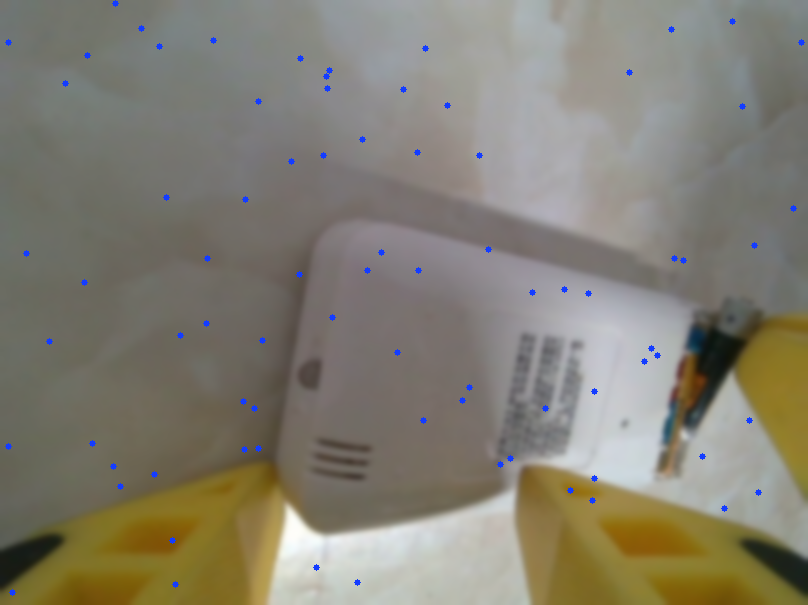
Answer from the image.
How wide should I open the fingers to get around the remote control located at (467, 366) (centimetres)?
4.9 cm
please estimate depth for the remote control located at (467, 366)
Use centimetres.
8.8 cm
